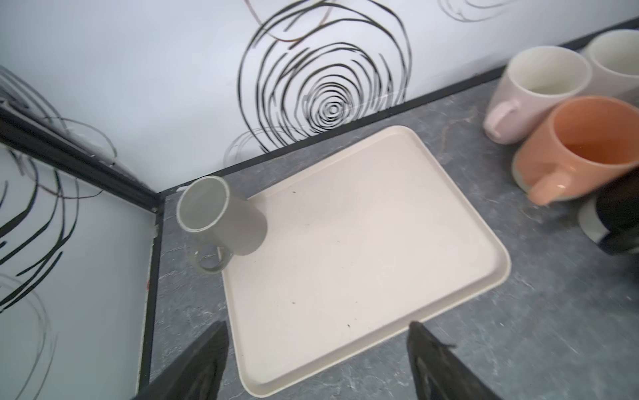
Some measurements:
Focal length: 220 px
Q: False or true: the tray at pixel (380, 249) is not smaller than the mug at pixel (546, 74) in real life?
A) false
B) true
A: B
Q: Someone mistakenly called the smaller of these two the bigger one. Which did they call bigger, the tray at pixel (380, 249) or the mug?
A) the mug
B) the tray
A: A
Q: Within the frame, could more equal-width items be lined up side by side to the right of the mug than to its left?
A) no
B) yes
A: A
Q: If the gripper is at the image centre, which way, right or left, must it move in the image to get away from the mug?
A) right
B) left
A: B
